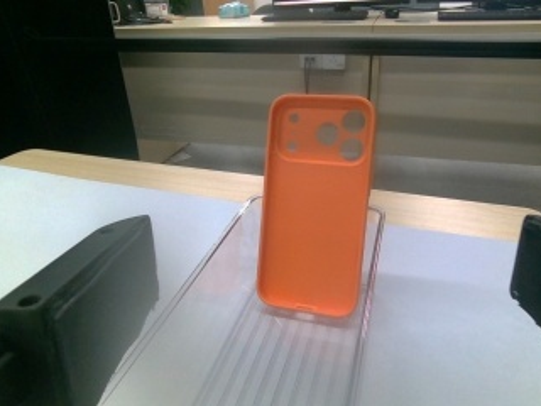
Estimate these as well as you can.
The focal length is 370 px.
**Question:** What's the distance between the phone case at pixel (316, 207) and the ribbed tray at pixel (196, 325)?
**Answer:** 12.2 cm

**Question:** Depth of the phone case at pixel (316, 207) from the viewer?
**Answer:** 26.1 cm

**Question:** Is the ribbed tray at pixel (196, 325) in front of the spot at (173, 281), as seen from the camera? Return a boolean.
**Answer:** true

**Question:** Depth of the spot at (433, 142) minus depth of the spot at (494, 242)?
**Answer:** 106.9 cm

